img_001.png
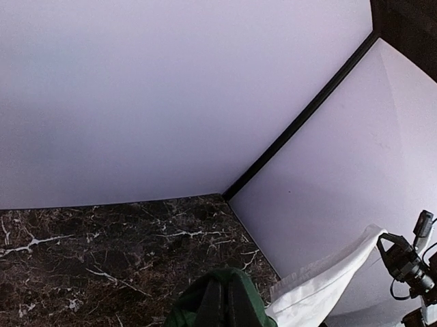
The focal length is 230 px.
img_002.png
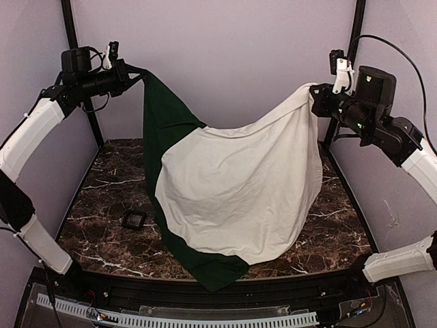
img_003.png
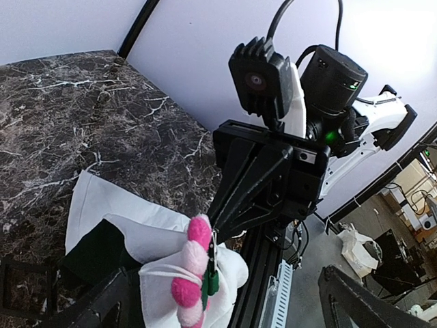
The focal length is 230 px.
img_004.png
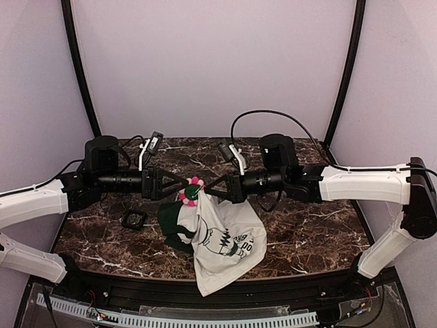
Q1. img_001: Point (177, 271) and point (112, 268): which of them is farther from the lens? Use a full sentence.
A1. Of point (177, 271) and point (112, 268), the one with the larger depth is point (177, 271).

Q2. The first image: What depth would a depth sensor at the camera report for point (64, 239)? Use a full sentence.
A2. Point (64, 239) sits 17.6 in from the camera.

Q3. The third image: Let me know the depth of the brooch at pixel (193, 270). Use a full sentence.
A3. The brooch at pixel (193, 270) sits 3.9 in from the camera.

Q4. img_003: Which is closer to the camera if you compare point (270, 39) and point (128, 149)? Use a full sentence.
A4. Checking point (270, 39) against point (128, 149), the one with less depth is point (270, 39).

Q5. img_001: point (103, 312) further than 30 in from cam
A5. No

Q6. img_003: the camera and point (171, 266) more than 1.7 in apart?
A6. Yes

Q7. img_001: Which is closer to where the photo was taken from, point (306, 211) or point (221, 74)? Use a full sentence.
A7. From the camera's viewpoint, the closer of point (306, 211) and point (221, 74) is point (221, 74).

